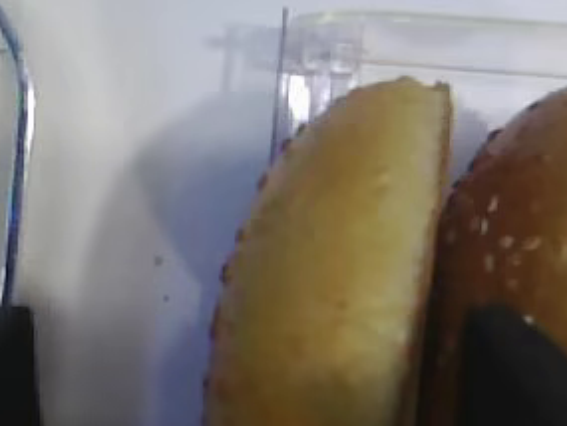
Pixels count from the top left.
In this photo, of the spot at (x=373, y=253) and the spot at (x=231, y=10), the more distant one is the spot at (x=231, y=10).
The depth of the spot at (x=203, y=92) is 8.5 inches.
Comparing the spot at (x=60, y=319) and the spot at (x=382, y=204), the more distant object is the spot at (x=60, y=319).
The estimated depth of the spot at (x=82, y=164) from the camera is 8.6 inches.
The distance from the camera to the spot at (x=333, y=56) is 8.4 inches.
